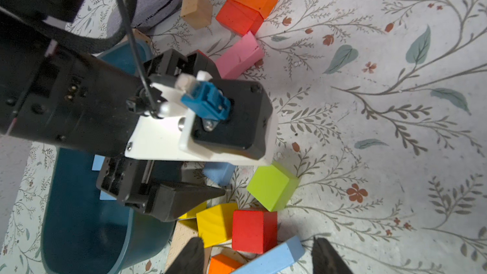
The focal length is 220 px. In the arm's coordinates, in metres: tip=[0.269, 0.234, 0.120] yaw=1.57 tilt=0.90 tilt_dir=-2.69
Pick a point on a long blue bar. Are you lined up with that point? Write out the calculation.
Long blue bar: at (266, 265)
Spot straight below the gripper: (321, 228)
Offset right in the picture ≈ -0.038 m
Offset up in the picture ≈ -0.025 m
Picture right, in the arm's axes = (cos(yaw), sin(yaw)) = (cos(1.57), sin(1.57)) = (0.001, 1.000)
Picture up, in the arm's axes = (-sin(yaw), cos(yaw)) = (-1.000, 0.001)
Move = offset right · picture right + offset up · picture up = -0.038 · (0.001, 1.000) + (-0.025) · (-1.000, 0.001) = (0.025, -0.038) m
Goal = tip + move = (0.269, 0.234) + (0.025, -0.038) = (0.294, 0.196) m
Distance to move = √(0.025² + (-0.038)²) = 0.045 m
Lined up (within 0.02 m)? 0.045 ≥ 0.02, so no
